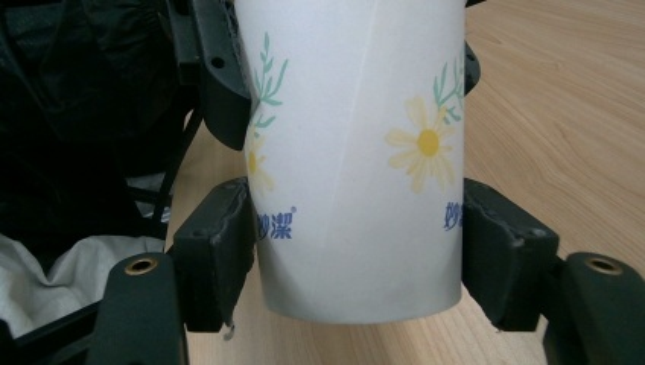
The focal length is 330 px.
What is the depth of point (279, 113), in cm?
7.3
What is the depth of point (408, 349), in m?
0.184
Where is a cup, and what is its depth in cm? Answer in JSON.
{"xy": [358, 152], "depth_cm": 7.0}
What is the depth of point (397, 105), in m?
0.069
